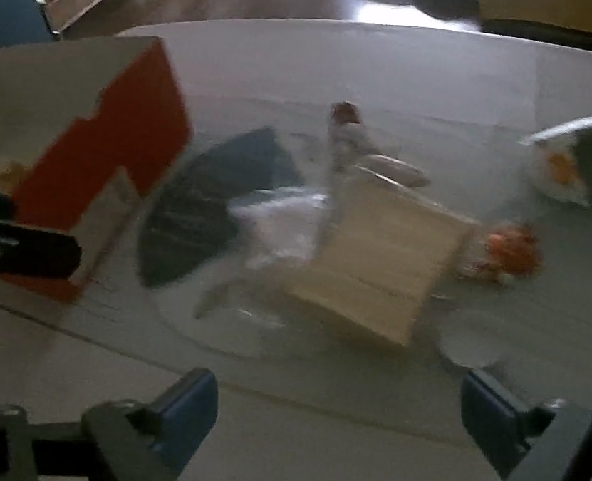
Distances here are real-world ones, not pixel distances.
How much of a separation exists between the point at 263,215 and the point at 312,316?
10.1cm

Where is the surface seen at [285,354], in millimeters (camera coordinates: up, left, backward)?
(-69, 7, -321)

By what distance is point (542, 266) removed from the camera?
0.332 m

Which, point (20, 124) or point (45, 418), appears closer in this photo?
point (45, 418)

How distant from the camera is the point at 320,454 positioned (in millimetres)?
276

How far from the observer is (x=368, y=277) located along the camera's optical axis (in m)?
0.311

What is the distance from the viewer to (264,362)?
0.320 m

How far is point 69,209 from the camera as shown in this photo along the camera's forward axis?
356 mm

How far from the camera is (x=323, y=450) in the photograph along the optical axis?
0.277 m

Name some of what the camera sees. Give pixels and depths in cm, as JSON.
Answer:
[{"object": "white round lid", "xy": [471, 339], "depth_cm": 30.7}]

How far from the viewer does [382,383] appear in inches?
11.74

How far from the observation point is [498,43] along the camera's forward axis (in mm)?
535

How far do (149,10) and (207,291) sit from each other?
2.779m

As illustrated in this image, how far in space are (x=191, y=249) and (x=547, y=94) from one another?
14.13 inches

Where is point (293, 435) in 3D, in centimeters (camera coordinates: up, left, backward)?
(-10.9, 0.3, -28.6)

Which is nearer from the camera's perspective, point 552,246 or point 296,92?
point 552,246

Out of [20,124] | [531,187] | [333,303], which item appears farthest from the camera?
[20,124]

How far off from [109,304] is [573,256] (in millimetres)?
332
